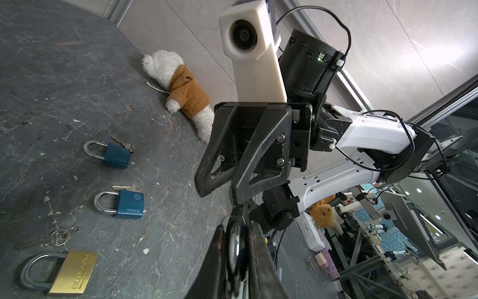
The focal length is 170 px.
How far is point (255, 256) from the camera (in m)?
0.069
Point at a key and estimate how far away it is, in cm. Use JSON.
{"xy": [133, 188], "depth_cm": 27.9}
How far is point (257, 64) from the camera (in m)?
0.142
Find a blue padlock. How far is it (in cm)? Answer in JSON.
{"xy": [117, 154], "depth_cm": 27.8}
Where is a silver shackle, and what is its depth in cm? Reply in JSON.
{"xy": [107, 211], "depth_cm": 22.1}
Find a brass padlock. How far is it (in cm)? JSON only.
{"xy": [73, 274], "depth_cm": 16.8}
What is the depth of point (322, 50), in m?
0.193
